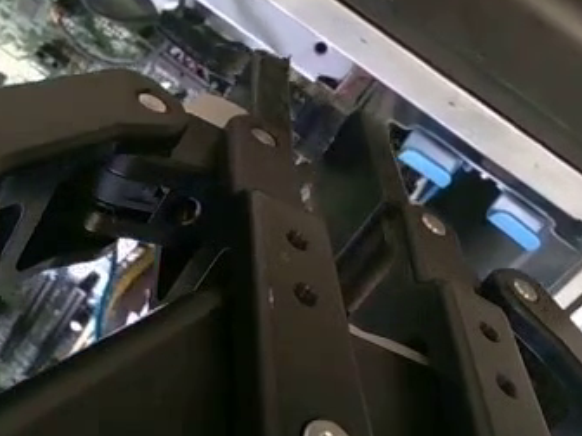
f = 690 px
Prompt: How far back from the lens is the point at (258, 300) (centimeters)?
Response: I'd say 8.1 centimeters.

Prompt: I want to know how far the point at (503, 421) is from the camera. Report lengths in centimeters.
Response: Looks like 8.2 centimeters.

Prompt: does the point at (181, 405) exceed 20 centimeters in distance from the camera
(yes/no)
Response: No

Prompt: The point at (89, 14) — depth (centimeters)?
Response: Close to 34.6 centimeters.

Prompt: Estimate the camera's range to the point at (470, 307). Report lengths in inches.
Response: 3.9 inches.

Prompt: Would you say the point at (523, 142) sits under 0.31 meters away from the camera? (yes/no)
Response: Yes

